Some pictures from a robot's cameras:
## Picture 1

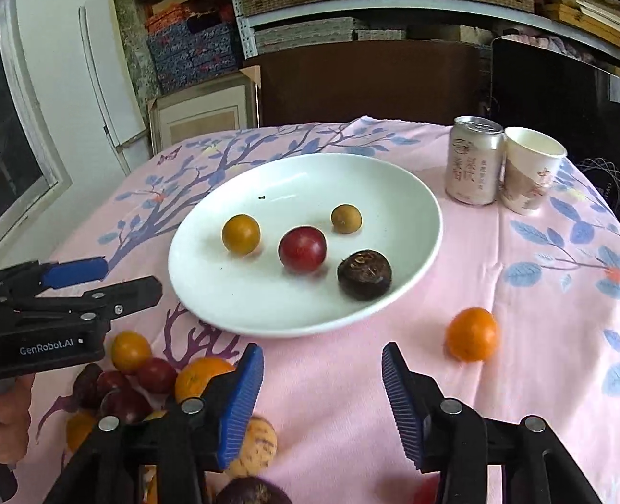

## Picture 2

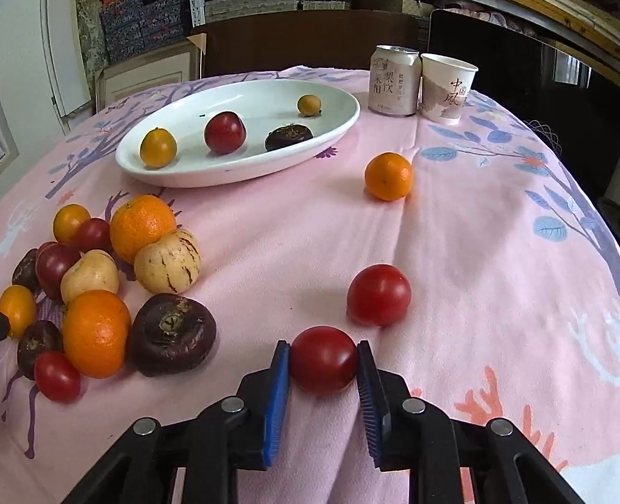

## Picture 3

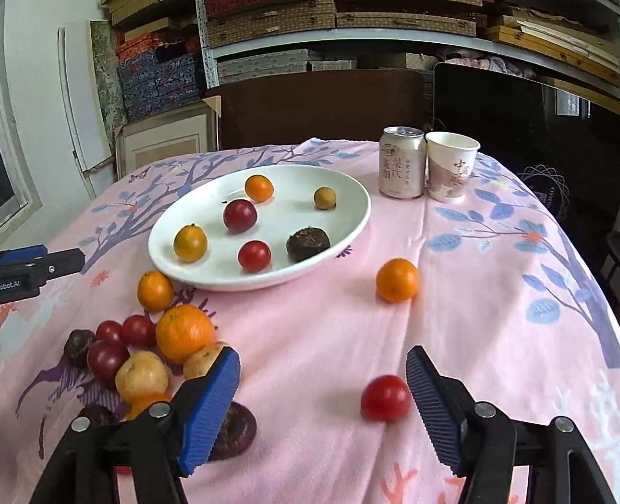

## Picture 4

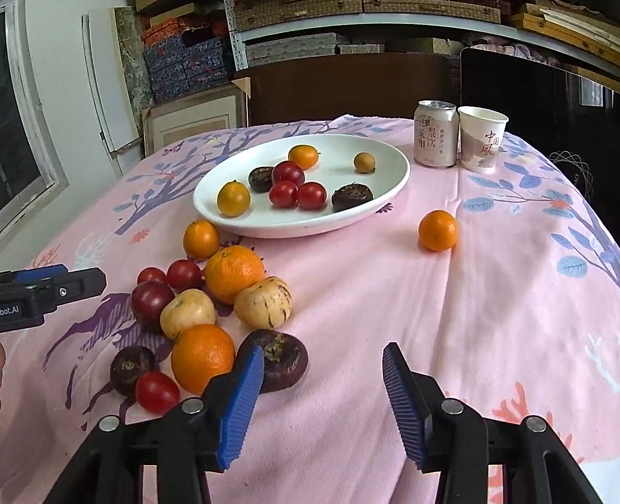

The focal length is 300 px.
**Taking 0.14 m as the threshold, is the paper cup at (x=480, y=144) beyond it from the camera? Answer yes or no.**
yes

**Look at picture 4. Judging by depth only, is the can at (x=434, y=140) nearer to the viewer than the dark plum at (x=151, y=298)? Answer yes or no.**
no

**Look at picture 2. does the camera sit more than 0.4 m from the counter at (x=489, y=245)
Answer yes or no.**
no

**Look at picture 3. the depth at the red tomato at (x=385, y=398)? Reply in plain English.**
The distance from the camera to the red tomato at (x=385, y=398) comes out to 0.151 m.

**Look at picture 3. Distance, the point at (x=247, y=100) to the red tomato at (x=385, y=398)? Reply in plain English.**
The estimated distance from the red tomato at (x=385, y=398) to the point at (x=247, y=100) is 1.239 m.

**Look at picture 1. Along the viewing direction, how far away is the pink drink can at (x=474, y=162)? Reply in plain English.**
Looking through the camera, the pink drink can at (x=474, y=162) is about 0.262 m away.

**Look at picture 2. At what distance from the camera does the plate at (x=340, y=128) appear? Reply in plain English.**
Looking through the camera, the plate at (x=340, y=128) is about 0.225 m away.

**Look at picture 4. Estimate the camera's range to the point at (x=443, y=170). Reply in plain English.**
From where the picture was taken, the point at (x=443, y=170) is about 0.374 m away.

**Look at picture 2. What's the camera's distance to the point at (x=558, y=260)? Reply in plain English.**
Relative to the camera, the point at (x=558, y=260) sits at a depth of 0.156 m.

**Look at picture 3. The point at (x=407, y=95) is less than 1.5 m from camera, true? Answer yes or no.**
yes

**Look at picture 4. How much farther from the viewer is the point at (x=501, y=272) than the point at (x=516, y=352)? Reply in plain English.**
Behind the point at (x=516, y=352), at a greater camera distance, sits the point at (x=501, y=272), by 0.055 m.

